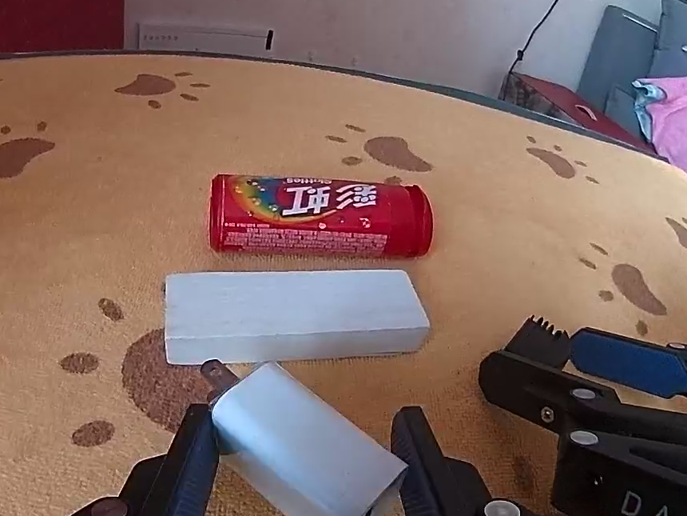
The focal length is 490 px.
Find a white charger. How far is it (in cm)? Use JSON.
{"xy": [307, 459], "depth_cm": 10.1}
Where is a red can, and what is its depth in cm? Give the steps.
Pixel: (254, 214)
Endpoints: (209, 212), (432, 220)
Size in the image = √((432 − 209)² + (220 − 212)²) = 223 px
True size ≈ 9.0 cm
Distance from the camera = focal length × true size / size in the image = 490 × 9.0 / 223 = 19.8 cm
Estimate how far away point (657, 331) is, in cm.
21.4
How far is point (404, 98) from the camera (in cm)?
36.3
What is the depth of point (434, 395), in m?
0.17
